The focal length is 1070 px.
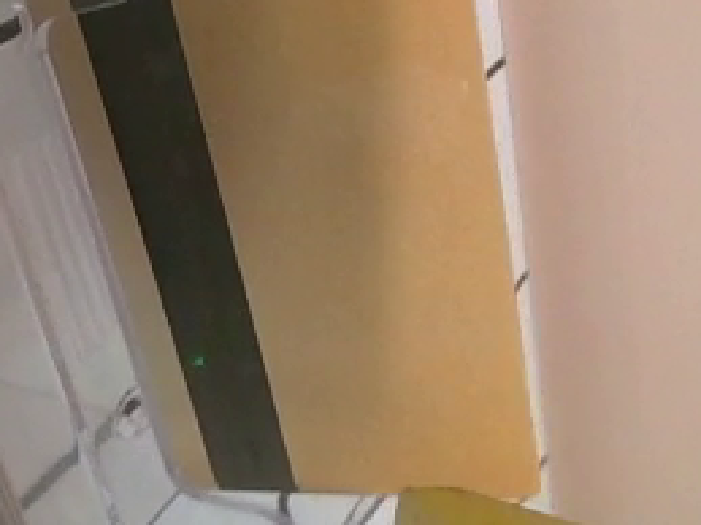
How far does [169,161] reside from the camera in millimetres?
137

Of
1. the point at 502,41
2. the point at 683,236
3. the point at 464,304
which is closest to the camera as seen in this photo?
the point at 464,304

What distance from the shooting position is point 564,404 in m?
0.547

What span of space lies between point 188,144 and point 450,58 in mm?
35

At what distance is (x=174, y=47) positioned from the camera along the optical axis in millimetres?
127

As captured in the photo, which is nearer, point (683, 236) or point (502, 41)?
point (502, 41)

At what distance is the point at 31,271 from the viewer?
22.6cm

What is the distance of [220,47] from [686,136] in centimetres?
36.6

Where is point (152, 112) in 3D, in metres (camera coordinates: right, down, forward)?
(-0.025, -0.019, 0.133)

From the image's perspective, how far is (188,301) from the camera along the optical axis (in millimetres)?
149

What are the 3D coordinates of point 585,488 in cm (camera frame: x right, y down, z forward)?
(11.2, 10.9, 56.9)

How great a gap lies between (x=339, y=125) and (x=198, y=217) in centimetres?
2.4

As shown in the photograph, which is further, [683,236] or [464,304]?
[683,236]

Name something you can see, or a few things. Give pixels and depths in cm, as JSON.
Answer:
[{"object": "tan-gold credit card", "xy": [342, 188], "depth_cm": 13.5}]

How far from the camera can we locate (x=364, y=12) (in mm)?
122

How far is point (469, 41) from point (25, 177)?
12.9cm

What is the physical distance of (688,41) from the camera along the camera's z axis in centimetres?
43.9

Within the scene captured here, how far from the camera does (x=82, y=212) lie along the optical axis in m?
0.142
